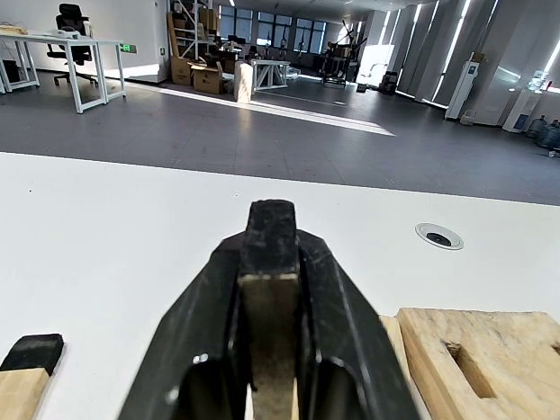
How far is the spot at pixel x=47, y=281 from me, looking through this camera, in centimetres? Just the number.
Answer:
21.1
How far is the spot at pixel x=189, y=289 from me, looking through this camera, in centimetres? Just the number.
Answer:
6.4
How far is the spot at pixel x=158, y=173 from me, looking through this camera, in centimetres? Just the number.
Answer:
39.6
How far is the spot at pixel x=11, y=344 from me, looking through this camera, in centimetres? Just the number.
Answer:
16.5
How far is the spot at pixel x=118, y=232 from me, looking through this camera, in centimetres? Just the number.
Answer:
27.3
